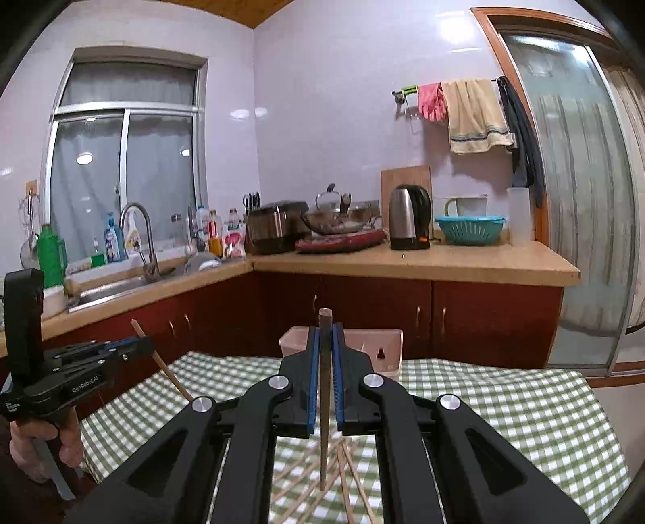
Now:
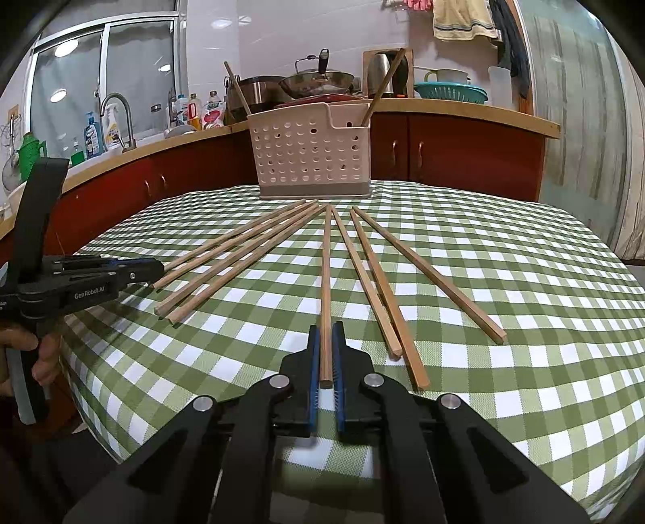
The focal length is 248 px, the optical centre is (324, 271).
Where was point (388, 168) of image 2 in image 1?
[412, 331]
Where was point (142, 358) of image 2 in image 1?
out of view
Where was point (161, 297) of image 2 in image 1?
out of view
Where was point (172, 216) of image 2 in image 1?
hidden
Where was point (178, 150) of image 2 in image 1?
[201, 289]
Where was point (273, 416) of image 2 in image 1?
on the gripper
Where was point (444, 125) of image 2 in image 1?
[468, 291]
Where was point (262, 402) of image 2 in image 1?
on the gripper
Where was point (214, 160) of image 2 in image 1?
[237, 298]
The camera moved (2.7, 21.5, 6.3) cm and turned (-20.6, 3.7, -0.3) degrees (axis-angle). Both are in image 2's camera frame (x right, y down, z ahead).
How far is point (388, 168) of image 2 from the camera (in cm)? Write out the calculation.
In image 1: (412, 331)
Lens distortion: too large to triangulate
Estimated depth ≈ 63.3 cm
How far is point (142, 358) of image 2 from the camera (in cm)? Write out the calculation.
In image 1: out of view, so can't triangulate
Estimated depth ≈ 12.0 cm
